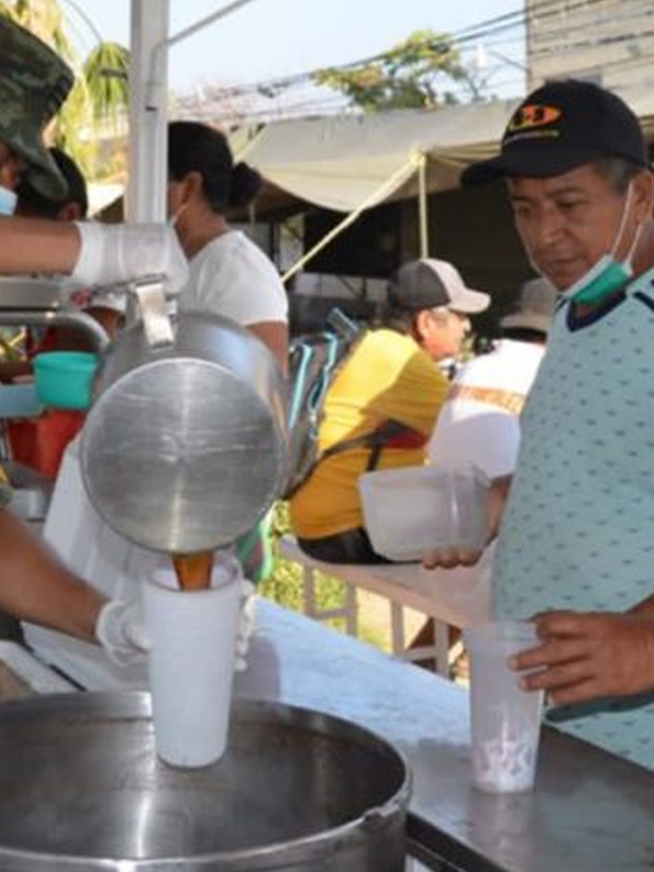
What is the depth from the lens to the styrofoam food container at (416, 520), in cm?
278.9
